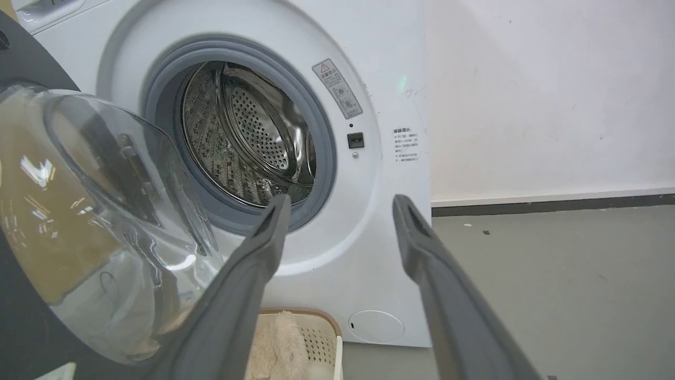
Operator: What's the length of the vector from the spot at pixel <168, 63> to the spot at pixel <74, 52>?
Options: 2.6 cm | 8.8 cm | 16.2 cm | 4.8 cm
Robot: 16.2 cm
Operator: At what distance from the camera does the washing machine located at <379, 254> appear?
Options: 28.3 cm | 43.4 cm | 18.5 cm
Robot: 43.4 cm
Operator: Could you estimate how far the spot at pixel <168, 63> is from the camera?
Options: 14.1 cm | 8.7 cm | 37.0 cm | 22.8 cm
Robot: 37.0 cm
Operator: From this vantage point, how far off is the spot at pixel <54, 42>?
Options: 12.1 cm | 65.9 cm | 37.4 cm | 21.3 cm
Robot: 37.4 cm
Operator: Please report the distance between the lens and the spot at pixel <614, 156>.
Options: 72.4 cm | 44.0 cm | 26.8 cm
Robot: 72.4 cm
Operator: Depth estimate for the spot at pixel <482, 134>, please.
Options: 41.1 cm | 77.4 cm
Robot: 77.4 cm
